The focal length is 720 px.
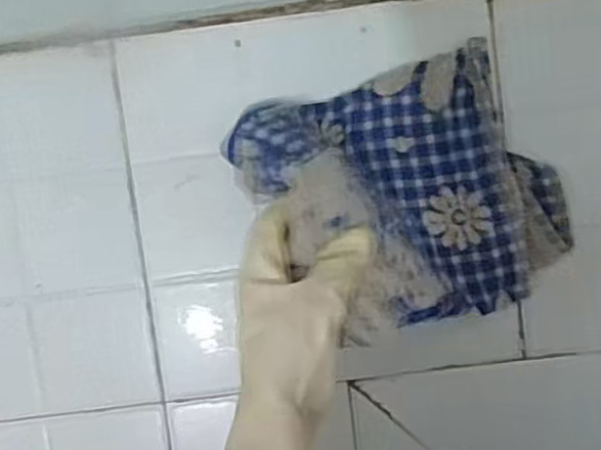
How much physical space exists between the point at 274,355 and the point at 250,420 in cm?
3.8

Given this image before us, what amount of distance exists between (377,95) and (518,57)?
0.402ft

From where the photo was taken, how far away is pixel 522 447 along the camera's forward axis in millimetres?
618

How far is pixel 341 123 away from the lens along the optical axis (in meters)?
0.563

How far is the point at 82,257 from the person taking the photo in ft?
1.923

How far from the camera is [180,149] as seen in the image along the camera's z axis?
22.99 inches

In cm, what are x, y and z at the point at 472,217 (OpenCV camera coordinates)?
(13.3, -0.6, 56.5)

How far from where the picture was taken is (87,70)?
57.5cm

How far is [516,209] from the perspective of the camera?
56.6 cm

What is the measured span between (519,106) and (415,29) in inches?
4.41

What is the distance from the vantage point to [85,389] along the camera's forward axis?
0.598 m

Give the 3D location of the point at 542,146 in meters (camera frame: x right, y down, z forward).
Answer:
(0.202, -0.065, 0.610)

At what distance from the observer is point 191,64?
57.4 centimetres

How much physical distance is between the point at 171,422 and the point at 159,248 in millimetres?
146

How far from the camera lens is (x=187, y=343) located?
0.598m

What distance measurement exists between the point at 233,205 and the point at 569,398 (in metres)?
0.325

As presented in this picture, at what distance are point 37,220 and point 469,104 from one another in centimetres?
35.8

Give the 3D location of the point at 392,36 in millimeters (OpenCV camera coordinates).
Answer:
(72, -149, 571)
